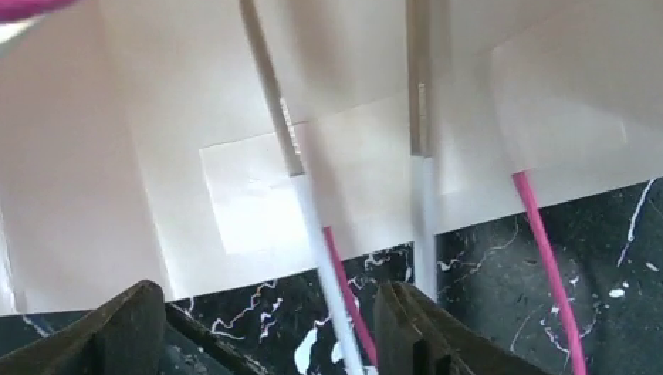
Need depth of point <560, 81> from the camera. Reply in plain English.
Answer: The distance from the camera to point <560, 81> is 22 cm.
Measure how far point <200, 210> and point <523, 142> are from each other. Reply in plain English.
Answer: The direct distance between point <200, 210> and point <523, 142> works out to 15 cm.
nearer the camera? point <642, 36> or point <388, 193>
Reply in plain English.
Answer: Of point <642, 36> and point <388, 193>, the one in front from the camera's view is point <642, 36>.
Point <656, 164> closer than 30 cm to the lens?
Answer: yes
distance camera point <523, 142>
Reply in plain English.
Answer: Point <523, 142> appears at a camera distance of 23 cm.
Is point <200, 210> nearer the camera than point <585, 24>, or is it the reverse? Reply in plain English.
Answer: Of point <200, 210> and point <585, 24>, the one in front from the camera's view is point <585, 24>.
I need the actual distance from point <585, 24> to point <642, 36>, not the on-screen one. Reply in plain English.
Answer: The vector from point <585, 24> to point <642, 36> has a length of 2 cm.
